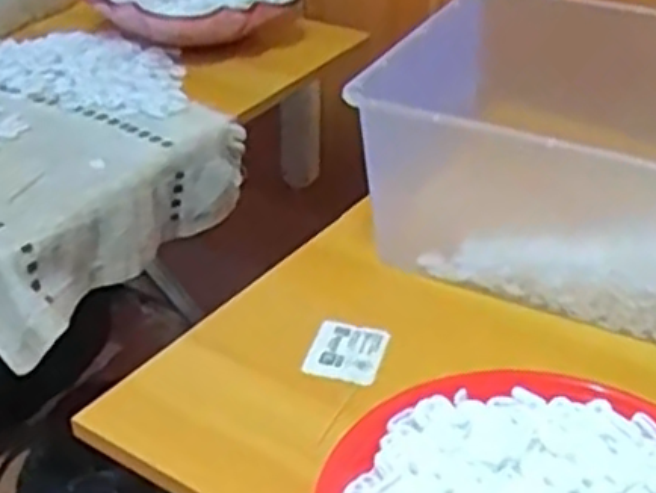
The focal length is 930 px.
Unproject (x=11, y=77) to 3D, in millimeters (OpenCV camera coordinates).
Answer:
(-315, -167, 927)

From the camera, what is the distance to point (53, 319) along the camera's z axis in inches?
27.85

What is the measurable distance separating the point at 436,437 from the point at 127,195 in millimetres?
402

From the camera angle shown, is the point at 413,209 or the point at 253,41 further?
the point at 253,41

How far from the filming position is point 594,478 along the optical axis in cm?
48.0

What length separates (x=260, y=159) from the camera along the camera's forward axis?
1.226 meters

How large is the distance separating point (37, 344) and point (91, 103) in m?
0.293

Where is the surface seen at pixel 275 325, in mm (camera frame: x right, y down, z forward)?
(-38, 58, 675)

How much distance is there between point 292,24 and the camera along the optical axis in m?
1.103

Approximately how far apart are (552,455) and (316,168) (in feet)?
2.748

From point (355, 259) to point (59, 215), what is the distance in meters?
0.239

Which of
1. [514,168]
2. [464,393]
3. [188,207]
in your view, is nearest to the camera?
[464,393]

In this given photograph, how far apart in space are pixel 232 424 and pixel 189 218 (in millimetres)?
338

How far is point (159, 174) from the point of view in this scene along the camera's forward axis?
2.693 ft

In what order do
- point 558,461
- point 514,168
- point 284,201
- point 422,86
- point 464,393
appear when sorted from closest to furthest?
point 558,461, point 464,393, point 514,168, point 422,86, point 284,201

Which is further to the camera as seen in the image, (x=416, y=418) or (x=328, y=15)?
(x=328, y=15)

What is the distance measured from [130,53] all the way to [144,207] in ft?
0.773

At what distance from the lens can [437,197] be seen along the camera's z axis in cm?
66.1

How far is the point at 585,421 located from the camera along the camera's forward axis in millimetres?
515

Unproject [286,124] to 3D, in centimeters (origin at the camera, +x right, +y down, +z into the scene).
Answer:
(-5.5, -16.0, 122.4)

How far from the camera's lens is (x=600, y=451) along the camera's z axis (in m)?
0.496

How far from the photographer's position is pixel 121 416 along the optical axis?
1.877 feet
